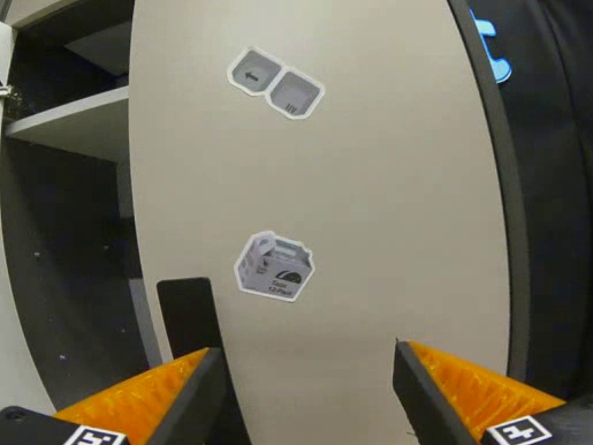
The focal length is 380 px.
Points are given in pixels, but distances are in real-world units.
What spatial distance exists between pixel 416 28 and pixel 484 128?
10.3 cm

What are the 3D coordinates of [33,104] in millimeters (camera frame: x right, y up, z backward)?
(-335, 159, -358)

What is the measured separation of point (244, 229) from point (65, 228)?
0.327m

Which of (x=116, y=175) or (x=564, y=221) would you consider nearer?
(x=116, y=175)

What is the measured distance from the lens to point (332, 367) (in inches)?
9.88

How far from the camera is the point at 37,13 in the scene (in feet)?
0.944

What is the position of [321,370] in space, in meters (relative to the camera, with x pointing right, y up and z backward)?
(0.018, -0.124, -0.252)

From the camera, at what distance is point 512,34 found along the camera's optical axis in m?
0.806

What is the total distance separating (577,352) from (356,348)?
3.385 feet

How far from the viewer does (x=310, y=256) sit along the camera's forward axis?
0.249 m

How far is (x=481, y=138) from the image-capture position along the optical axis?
236mm

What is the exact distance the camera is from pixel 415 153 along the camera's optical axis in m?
0.241

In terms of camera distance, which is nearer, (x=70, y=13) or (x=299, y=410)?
(x=299, y=410)

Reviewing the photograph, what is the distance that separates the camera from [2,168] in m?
0.314

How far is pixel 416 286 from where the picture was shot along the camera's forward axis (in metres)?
0.245

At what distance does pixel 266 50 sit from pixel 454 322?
0.268m

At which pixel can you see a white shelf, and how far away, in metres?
(76, 125), 0.361 metres

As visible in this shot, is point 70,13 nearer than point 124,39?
Yes
